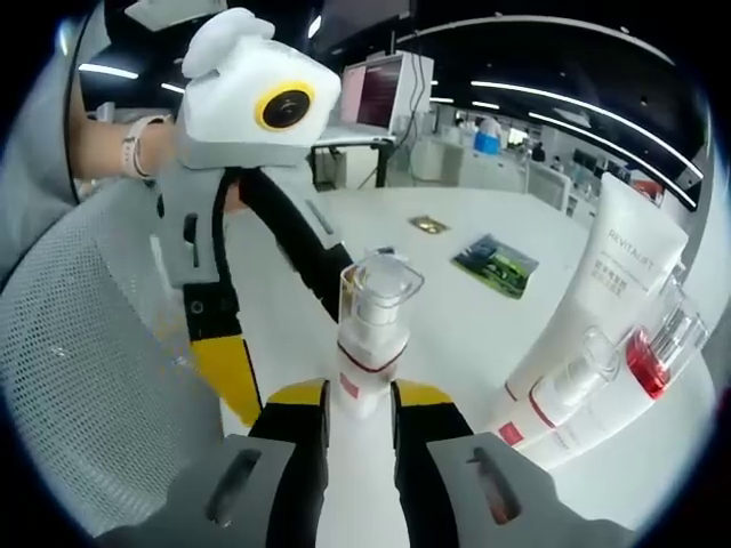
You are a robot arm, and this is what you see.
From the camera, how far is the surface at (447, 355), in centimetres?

20.8 centimetres.

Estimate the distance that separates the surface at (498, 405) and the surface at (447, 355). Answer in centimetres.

It's about 7.2 centimetres.

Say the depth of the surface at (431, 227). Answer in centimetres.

Around 42.7 centimetres.

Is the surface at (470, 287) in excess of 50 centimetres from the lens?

no

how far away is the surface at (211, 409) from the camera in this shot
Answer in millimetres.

About 146 millimetres from the camera.

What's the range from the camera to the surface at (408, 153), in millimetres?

Roughly 3578 millimetres from the viewpoint.

